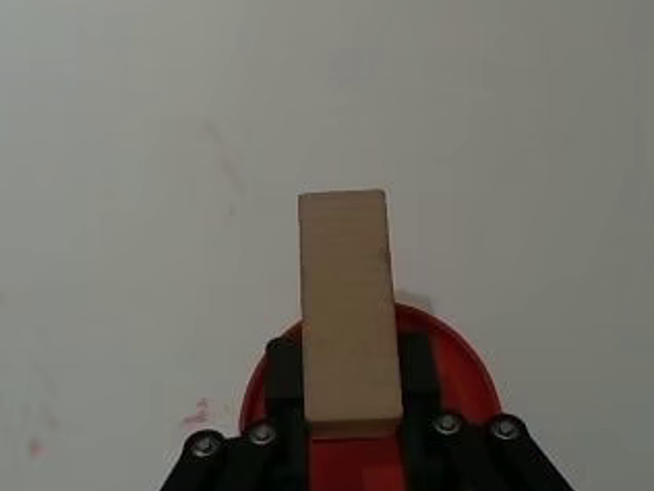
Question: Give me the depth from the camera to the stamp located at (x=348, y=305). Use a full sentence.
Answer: The stamp located at (x=348, y=305) lies at roughly 0.166 metres from the camera.

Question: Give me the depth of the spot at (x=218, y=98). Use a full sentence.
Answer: The spot at (x=218, y=98) lies at roughly 0.267 metres from the camera.

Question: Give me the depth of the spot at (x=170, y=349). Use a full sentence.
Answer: The spot at (x=170, y=349) lies at roughly 0.232 metres from the camera.

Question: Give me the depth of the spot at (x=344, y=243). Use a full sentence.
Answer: The spot at (x=344, y=243) lies at roughly 0.169 metres from the camera.

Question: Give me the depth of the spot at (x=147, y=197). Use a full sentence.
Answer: The spot at (x=147, y=197) lies at roughly 0.254 metres from the camera.

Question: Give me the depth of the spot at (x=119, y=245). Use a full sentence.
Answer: The spot at (x=119, y=245) lies at roughly 0.248 metres from the camera.

